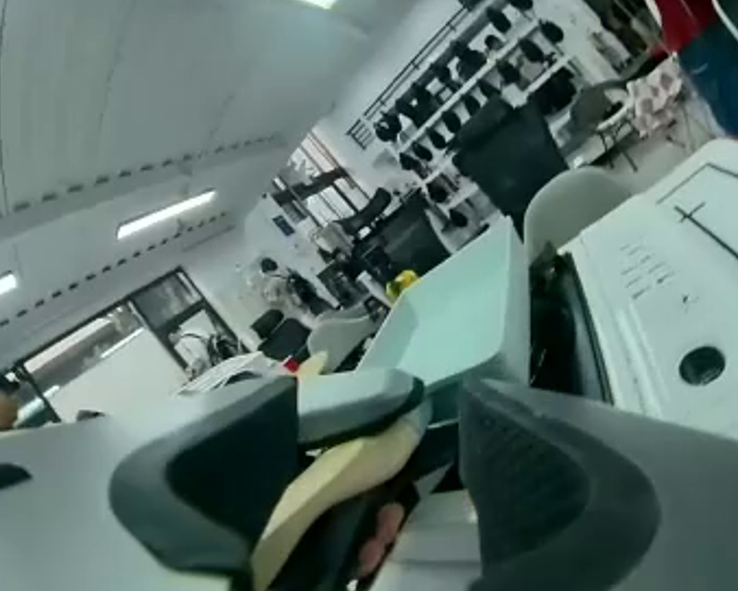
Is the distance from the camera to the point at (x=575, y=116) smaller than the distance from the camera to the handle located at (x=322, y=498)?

no

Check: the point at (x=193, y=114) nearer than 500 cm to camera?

yes

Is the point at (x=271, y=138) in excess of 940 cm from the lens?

no

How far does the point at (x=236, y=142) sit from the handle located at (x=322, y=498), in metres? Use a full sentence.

The estimated distance from the point at (x=236, y=142) to the handle located at (x=322, y=498) is 3.961 m.

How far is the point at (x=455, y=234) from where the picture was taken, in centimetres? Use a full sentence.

The distance from the camera to the point at (x=455, y=234) is 299.8 cm.

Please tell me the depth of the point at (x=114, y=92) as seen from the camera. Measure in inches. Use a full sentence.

In this image, the depth of the point at (x=114, y=92) is roughly 62.2 in.

